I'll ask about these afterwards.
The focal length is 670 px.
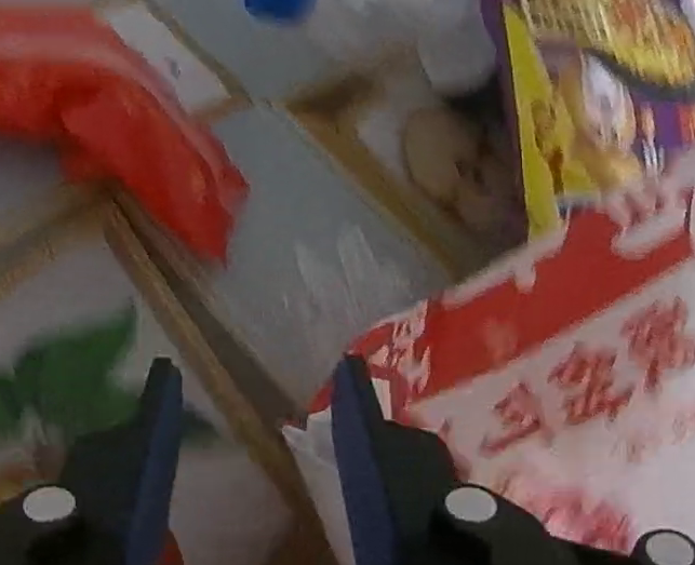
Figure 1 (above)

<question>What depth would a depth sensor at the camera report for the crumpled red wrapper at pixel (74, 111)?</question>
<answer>6.3 inches, roughly.</answer>
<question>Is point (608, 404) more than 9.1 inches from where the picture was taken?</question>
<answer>no</answer>
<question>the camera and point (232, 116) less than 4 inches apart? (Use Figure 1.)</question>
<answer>no</answer>
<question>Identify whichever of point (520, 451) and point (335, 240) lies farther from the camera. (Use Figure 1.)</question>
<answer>Point (335, 240) is more distant.</answer>
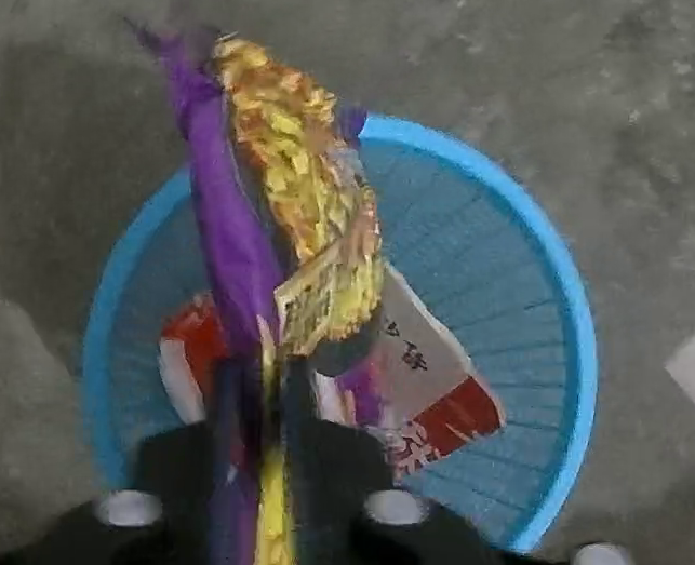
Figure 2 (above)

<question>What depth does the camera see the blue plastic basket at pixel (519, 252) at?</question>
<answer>13.5 inches from the camera.</answer>
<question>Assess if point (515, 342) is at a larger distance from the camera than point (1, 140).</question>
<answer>no</answer>
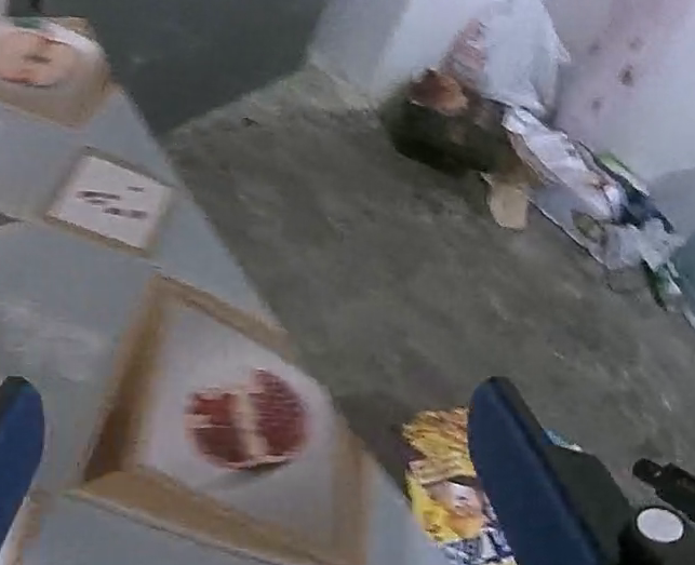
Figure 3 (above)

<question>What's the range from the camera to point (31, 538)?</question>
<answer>Roughly 9.1 inches.</answer>
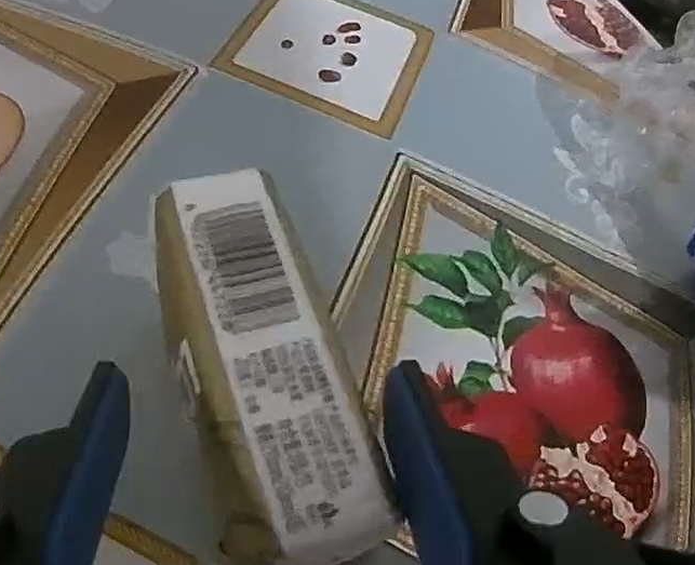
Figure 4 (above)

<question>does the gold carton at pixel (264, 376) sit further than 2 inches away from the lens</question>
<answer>yes</answer>
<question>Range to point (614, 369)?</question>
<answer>Somewhere near 7.6 inches.</answer>
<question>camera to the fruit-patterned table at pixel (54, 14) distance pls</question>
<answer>The fruit-patterned table at pixel (54, 14) sits about 8.6 inches away.</answer>
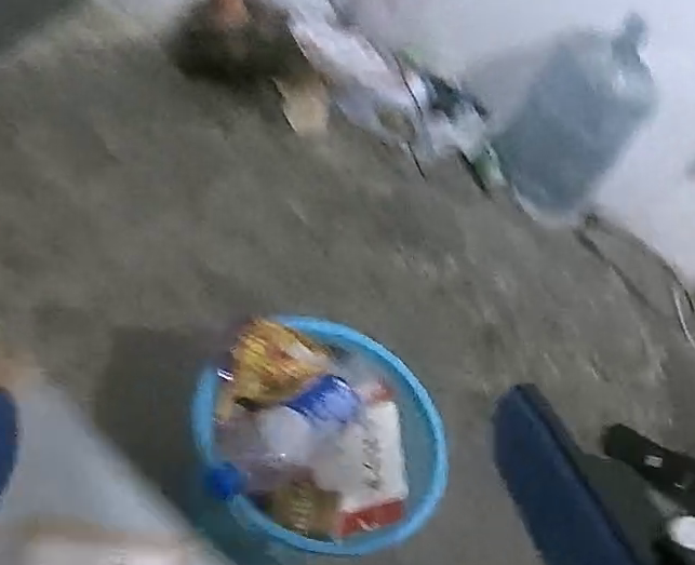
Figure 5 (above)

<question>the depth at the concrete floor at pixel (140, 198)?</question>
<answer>39.4 inches from the camera.</answer>
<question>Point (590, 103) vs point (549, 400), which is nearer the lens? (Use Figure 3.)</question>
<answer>Closer: point (549, 400)</answer>
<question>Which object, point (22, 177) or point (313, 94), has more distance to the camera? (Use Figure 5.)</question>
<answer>point (313, 94)</answer>
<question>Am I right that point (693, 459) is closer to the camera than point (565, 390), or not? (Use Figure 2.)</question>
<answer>no</answer>
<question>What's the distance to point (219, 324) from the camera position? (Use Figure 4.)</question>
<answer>Roughly 4.5 inches.</answer>
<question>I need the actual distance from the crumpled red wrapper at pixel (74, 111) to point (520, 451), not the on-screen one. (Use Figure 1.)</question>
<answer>approx 5.4 inches</answer>
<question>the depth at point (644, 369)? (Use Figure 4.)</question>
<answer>7.7 inches from the camera.</answer>
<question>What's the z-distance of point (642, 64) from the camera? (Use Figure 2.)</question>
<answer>Depth: 25.2 inches.</answer>
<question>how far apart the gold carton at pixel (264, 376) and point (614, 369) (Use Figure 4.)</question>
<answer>Approximately 5.0 inches.</answer>
